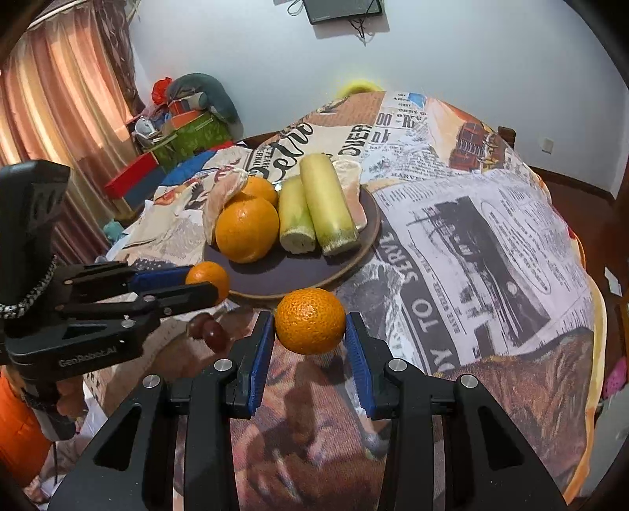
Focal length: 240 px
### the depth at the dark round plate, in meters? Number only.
0.225

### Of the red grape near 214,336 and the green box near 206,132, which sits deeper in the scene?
green box

